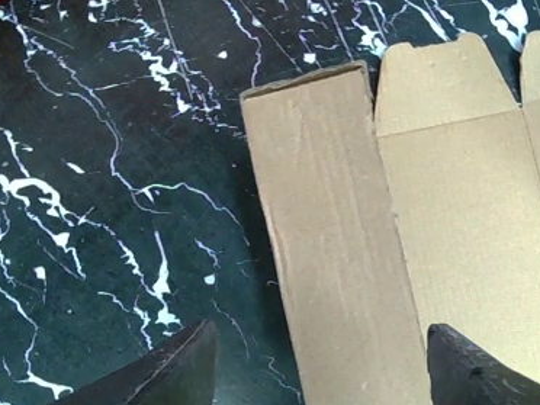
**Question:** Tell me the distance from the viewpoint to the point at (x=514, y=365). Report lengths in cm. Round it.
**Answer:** ~29 cm

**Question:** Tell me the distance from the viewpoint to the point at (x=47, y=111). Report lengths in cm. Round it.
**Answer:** ~33 cm

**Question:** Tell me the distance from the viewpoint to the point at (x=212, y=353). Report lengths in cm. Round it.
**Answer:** ~14 cm

